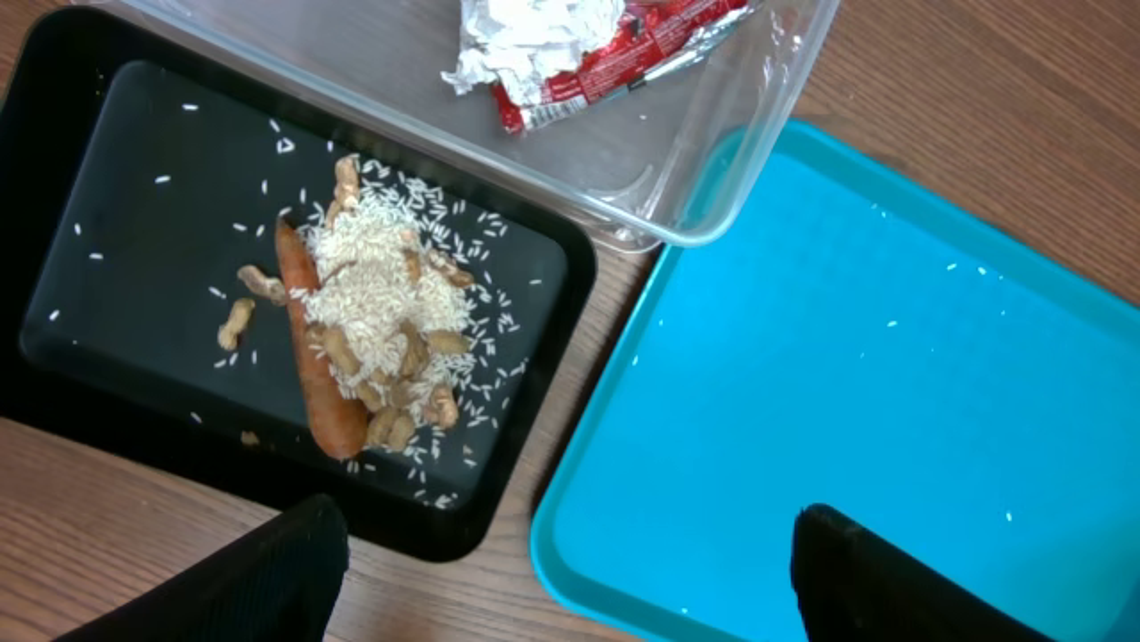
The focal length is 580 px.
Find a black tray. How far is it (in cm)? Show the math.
Pixel: (109, 366)
Edges: (175, 471), (329, 117)
Size in pixels = √((329 − 175)² + (471 − 117)²) = 386 px
True size ≈ 19.7 cm
Depth = focal length × true size / size in pixels = 580 × 19.7 / 386 = 29.6 cm
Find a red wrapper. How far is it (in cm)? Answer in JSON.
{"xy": [659, 25], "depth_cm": 28.4}
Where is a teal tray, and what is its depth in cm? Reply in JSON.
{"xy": [873, 366], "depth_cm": 34.9}
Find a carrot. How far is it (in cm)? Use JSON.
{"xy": [339, 416], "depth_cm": 29.3}
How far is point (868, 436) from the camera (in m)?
0.354
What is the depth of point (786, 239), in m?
0.334
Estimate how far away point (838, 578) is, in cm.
8.0
